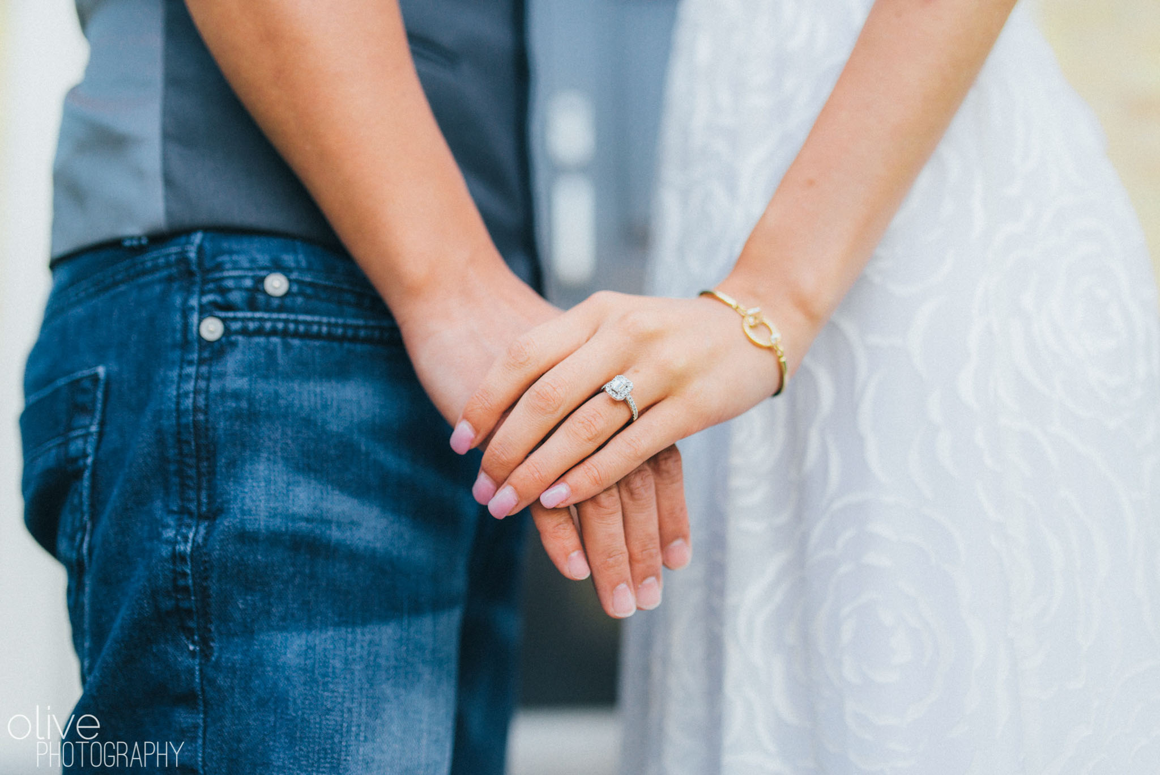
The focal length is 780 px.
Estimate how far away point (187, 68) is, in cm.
40.1
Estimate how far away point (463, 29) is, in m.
0.461
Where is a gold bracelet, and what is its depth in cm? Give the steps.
Position in the image: (754, 323)
Endpoints: (719, 291), (789, 378)
Size in pixels = sqrt((789 - 719)^2 + (378 - 291)^2) = 112 px
Real size: about 5.6 cm
Depth = focal length * real size / size in pixels = 780 * 5.6 / 112 = 39.0 cm
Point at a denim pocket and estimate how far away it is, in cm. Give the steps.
Position in the image: (64, 478)
Endpoints: (62, 378), (85, 670)
Size in pixels = sqrt((85 - 62)^2 + (670 - 378)^2) = 293 px
Real size: about 14.6 cm
Depth = focal length * real size / size in pixels = 780 * 14.6 / 293 = 38.9 cm
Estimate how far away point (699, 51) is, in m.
0.512
